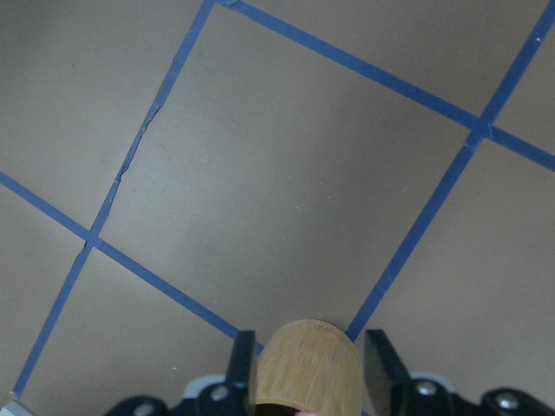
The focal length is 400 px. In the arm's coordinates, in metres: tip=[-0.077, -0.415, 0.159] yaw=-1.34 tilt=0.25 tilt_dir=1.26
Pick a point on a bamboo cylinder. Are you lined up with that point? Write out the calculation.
Bamboo cylinder: at (309, 364)
Going straight down, the gripper lands at: (339, 282)
Gap right in the image ≈ -0.014 m
Gap up in the image ≈ -0.036 m
Image right, in the arm's axes = (cos(yaw), sin(yaw)) = (cos(-1.34), sin(-1.34)) = (0.229, -0.973)
Image up, in the arm's axes = (-sin(yaw), cos(yaw)) = (0.973, 0.229)
Move = gap right × image right + gap up × image up = -0.014 × (0.229, -0.973) + (-0.036) × (0.973, 0.229) = (-0.038, 0.005) m
New position = tip + move = (-0.077, -0.415) + (-0.038, 0.005) = (-0.115, -0.410) m
Distance to move = √((-0.038)² + 0.005²) = 0.038 m
Lined up (within 0.02 m)? 0.038 ≥ 0.02, so no
